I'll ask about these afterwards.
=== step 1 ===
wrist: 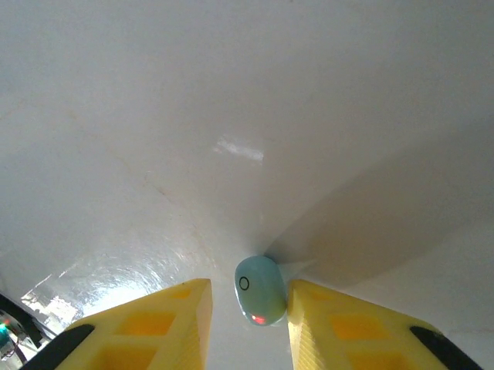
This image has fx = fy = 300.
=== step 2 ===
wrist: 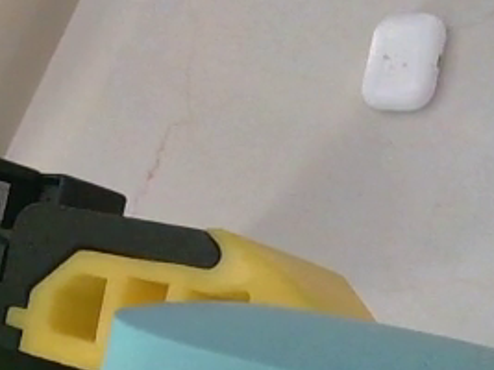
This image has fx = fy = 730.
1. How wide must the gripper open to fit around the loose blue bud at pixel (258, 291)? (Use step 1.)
1.6 centimeters.
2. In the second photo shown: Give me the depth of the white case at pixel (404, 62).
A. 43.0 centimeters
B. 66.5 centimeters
A
